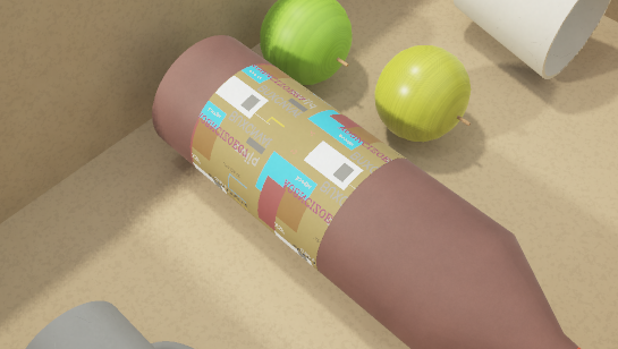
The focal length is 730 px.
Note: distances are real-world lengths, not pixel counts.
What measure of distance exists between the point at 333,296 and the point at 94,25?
232mm

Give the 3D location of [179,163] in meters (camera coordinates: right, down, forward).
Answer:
(-0.095, -0.008, 0.532)

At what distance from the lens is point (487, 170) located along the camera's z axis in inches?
20.70

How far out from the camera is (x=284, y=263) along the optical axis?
48.0 cm

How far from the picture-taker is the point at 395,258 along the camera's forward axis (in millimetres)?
392

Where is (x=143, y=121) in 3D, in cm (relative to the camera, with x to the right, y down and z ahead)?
(-12.7, -4.0, 55.5)

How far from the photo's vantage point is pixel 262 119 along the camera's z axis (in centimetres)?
44.2

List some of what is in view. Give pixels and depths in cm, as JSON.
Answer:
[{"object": "bottle", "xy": [366, 218], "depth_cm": 40.2}, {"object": "cup", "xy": [534, 0], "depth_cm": 52.7}]

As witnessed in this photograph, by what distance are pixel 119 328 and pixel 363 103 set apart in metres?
0.270

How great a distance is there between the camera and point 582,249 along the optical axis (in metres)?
0.485

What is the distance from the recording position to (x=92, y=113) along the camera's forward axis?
509 millimetres

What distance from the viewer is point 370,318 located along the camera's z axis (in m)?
0.455

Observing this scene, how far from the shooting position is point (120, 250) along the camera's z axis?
487 millimetres
